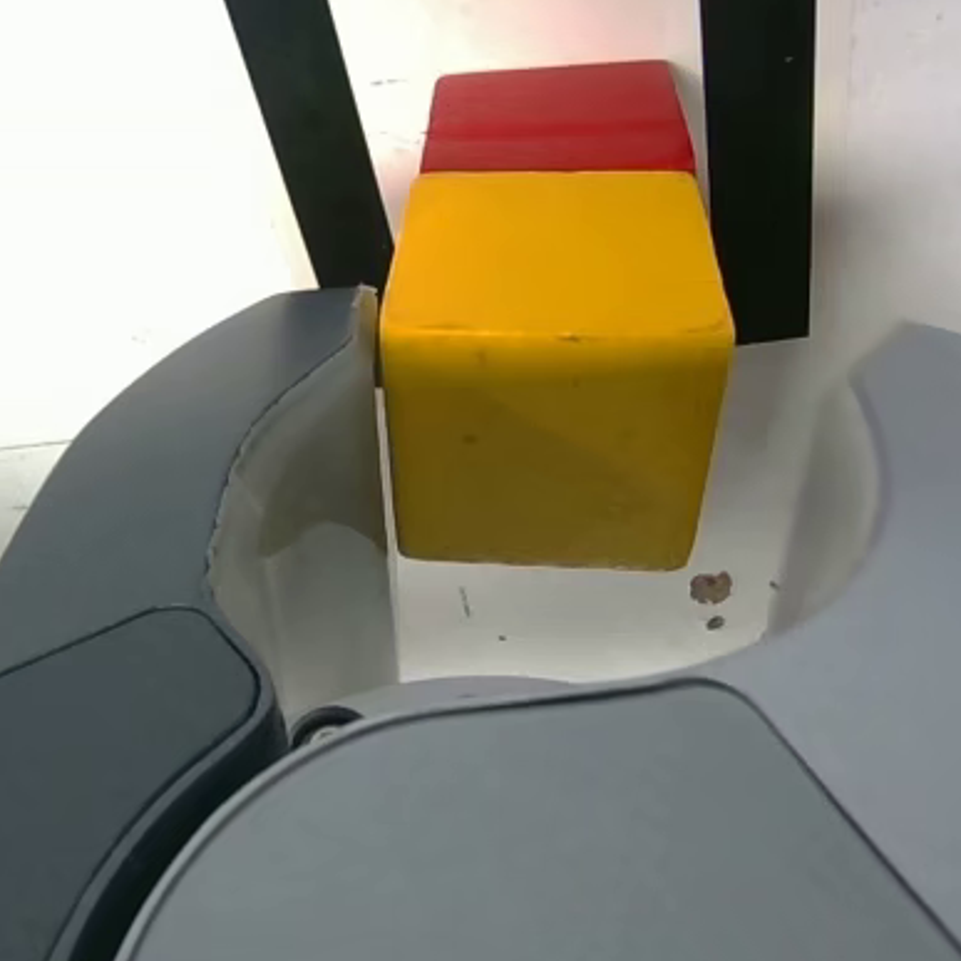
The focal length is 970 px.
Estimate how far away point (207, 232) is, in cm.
20.0
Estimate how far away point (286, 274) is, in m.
0.205
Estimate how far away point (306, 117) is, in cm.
18.2
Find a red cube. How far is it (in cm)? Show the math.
Location: (554, 117)
Endpoints: (430, 116), (684, 116)
Apparent size = 684 − 430 = 254 px
Actual size ≈ 4.0 cm
Distance = focal length × actual size / apparent size = 970 × 4.0 / 254 = 15.3 cm
